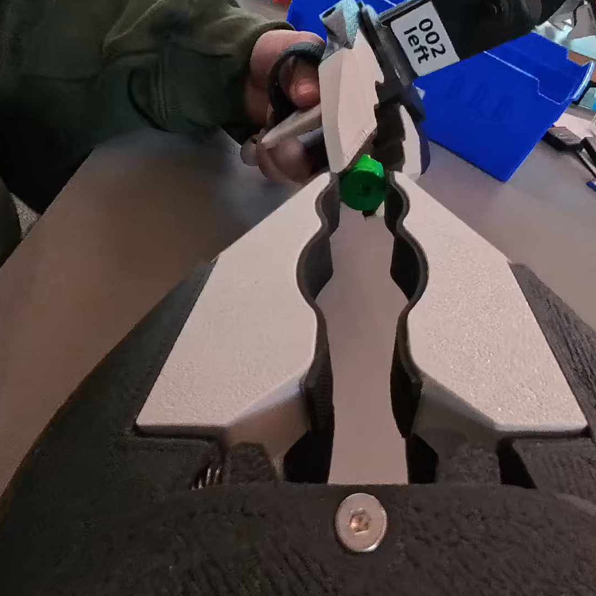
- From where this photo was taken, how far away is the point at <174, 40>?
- About 0.260 m.
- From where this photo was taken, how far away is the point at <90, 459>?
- About 0.070 m.
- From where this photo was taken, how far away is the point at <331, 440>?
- About 0.208 m.
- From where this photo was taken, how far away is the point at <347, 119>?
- About 0.149 m.
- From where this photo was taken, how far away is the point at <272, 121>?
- About 0.221 m.
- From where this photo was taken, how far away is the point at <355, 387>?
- About 0.228 m.
